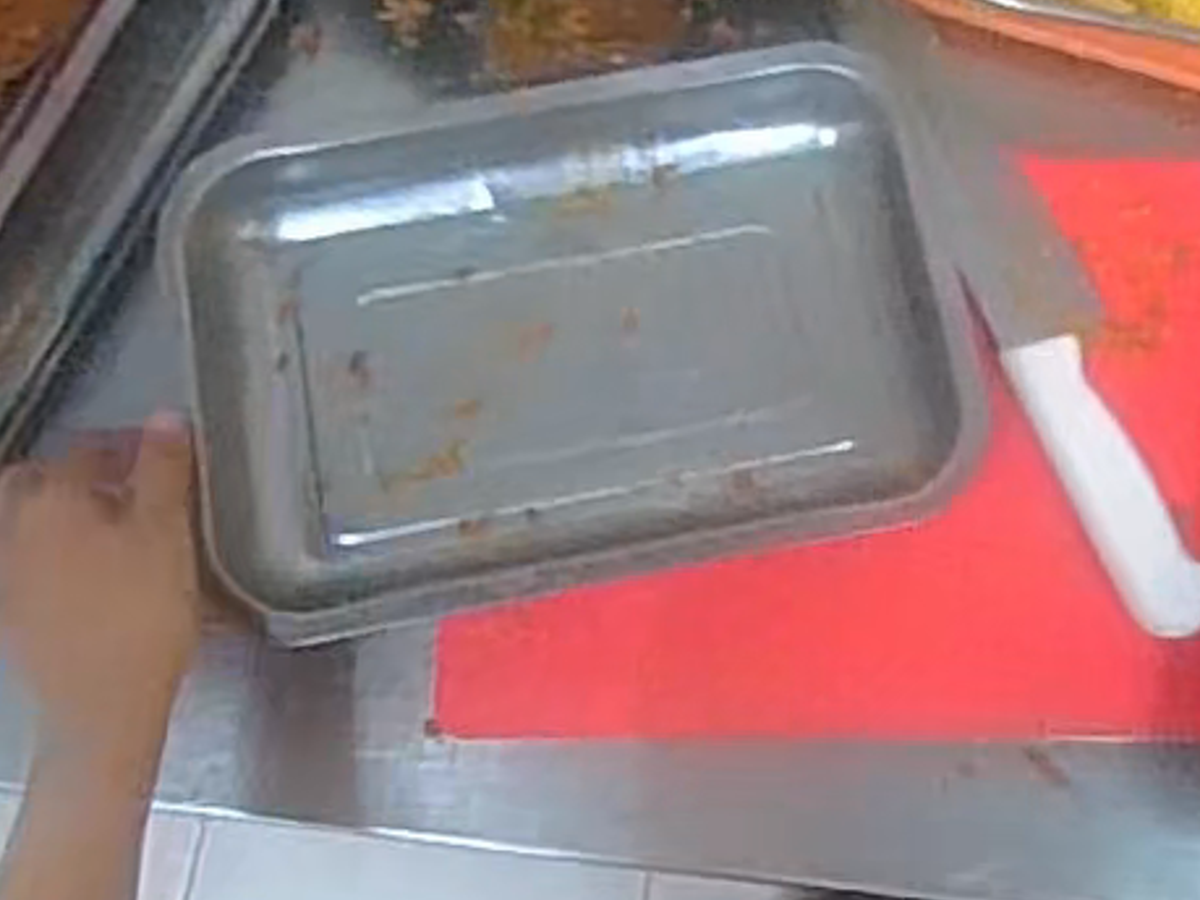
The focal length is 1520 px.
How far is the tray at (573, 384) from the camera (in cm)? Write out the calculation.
Edge pixels: (190, 434), (956, 278)
True size ≈ 31.7 cm
Size in pixels = √((956 - 190)² + (434 - 278)²) = 782 px
Distance = focal length × true size / size in pixels = 1520 × 31.7 / 782 = 61.6 cm
